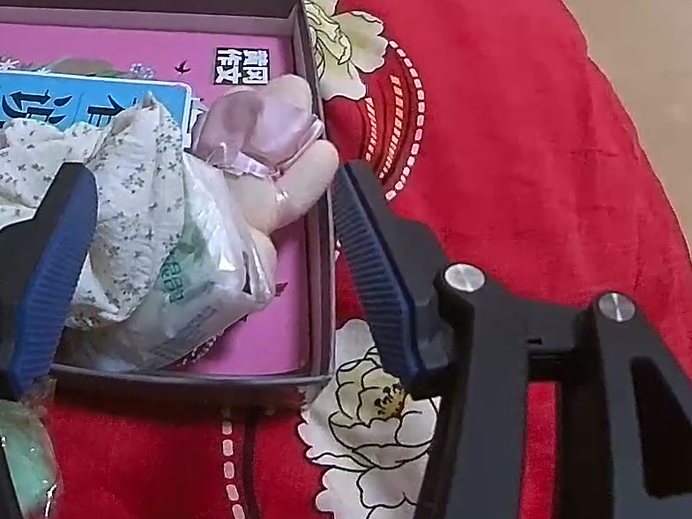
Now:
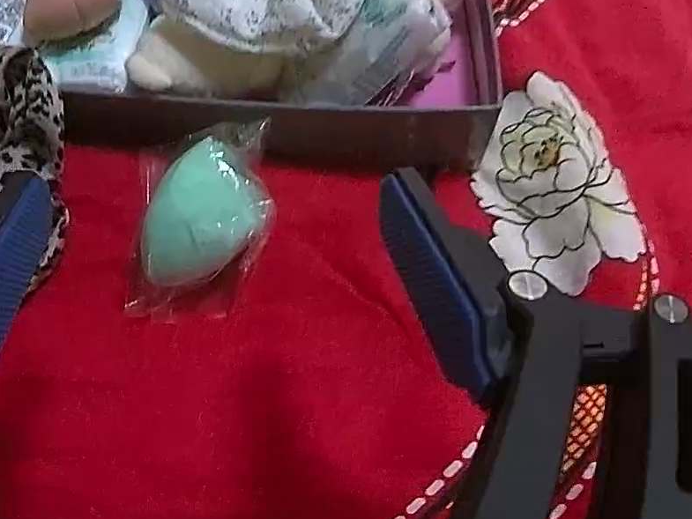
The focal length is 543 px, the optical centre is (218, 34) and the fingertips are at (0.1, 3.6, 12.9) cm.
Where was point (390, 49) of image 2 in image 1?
[192, 327]
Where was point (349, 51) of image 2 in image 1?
[142, 323]
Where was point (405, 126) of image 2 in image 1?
[214, 389]
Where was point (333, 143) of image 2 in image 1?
[136, 394]
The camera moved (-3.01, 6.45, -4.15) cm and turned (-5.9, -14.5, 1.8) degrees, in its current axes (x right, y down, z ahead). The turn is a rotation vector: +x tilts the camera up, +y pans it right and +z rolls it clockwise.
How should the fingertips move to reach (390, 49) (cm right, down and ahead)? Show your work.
Same point in image 1: (192, 327)
Lens distortion: too large to triangulate
Depth ≈ 18.8 cm
Right of the camera ≈ 6.2 cm
Down from the camera ≈ 0.6 cm
From the fingertips = (right, down, depth) - fingertips = (6.2, 0.6, 18.8) - (0.1, 3.6, 12.9) = (6.1, -3.0, 5.9) cm
Between the fingers? no
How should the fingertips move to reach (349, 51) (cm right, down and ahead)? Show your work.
Same point in image 1: (142, 323)
Lens distortion: too large to triangulate
Depth ≈ 19.4 cm
Right of the camera = (x - centre x) * depth / focal length = (349 - 218) * 19.4 / 543 = 4.7 cm
Down from the camera = (y - centre y) * depth / focal length = (51 - 34) * 19.4 / 543 = 0.6 cm
From the fingertips = (right, down, depth) - fingertips = (4.7, 0.6, 19.4) - (0.1, 3.6, 12.9) = (4.6, -3.0, 6.5) cm
Between the fingers? no
